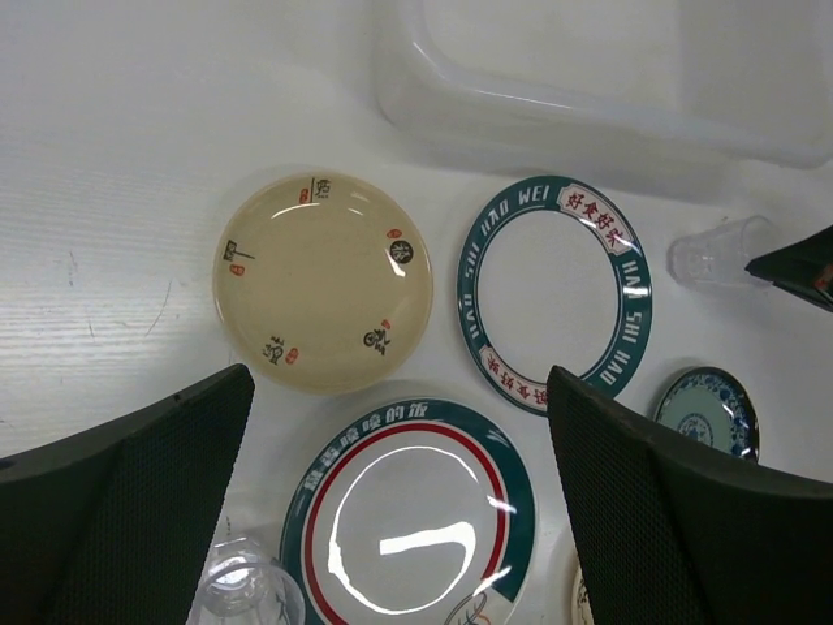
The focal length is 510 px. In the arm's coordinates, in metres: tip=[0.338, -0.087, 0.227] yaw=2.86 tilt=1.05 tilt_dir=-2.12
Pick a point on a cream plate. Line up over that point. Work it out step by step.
Cream plate: at (322, 270)
Going straight down, the gripper lands at: (277, 372)
Gap right in the picture ≈ 0.028 m
Gap up in the picture ≈ 0.072 m
Picture right, in the arm's axes = (cos(yaw), sin(yaw)) = (cos(2.86), sin(2.86)) = (-0.961, 0.278)
Picture up, in the arm's axes = (-sin(yaw), cos(yaw)) = (-0.278, -0.961)
Move = gap right · picture right + gap up · picture up = 0.028 · (-0.961, 0.278) + 0.072 · (-0.278, -0.961) = (-0.047, -0.061) m
New position = tip + move = (0.338, -0.087) + (-0.047, -0.061) = (0.291, -0.148) m
Length of the move = √((-0.047)² + (-0.061)²) = 0.077 m
Lined up already (within 0.02 m)? 0.077 ≥ 0.02, so no
